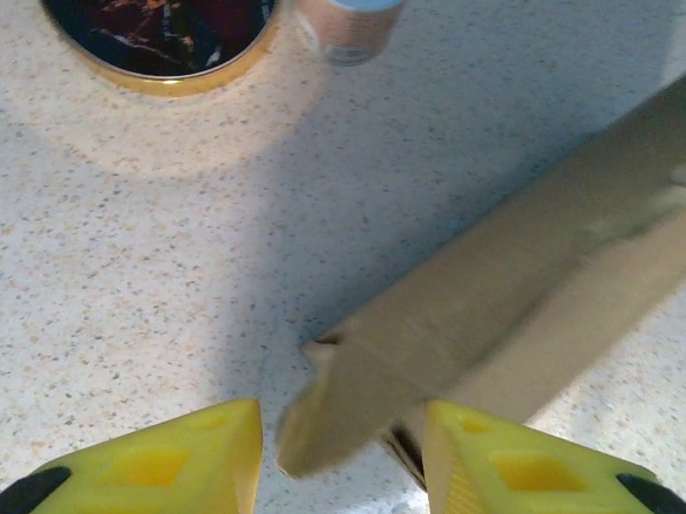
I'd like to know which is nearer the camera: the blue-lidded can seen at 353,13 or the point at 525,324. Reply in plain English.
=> Between the blue-lidded can seen at 353,13 and the point at 525,324, the one that comes first in depth is the point at 525,324.
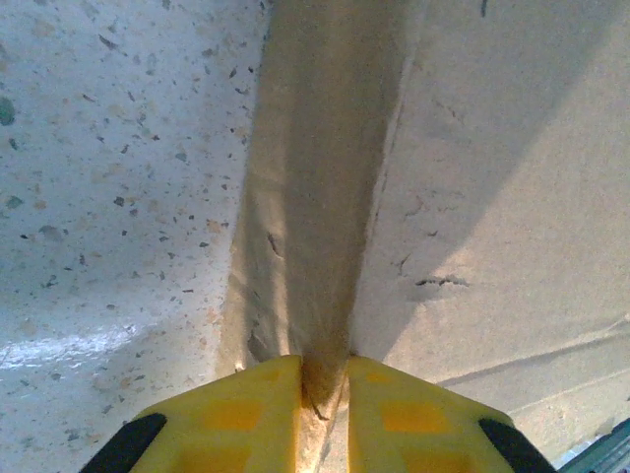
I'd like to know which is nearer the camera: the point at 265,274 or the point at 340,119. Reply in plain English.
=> Between the point at 265,274 and the point at 340,119, the one that comes first in depth is the point at 340,119.
